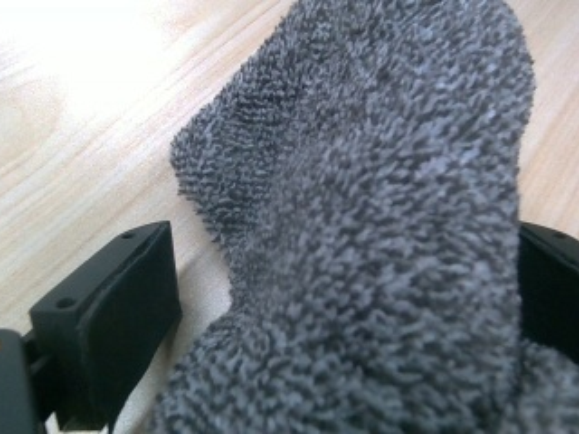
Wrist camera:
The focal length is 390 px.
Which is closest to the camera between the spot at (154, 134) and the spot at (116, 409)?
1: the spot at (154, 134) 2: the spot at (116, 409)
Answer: 2
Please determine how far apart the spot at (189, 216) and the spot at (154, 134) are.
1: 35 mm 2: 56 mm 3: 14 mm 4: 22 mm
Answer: 1
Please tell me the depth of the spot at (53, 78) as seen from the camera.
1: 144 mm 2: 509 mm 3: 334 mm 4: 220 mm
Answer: 1
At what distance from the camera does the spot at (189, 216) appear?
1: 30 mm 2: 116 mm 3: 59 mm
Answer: 2
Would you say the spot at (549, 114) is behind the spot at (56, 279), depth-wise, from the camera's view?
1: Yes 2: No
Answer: 1
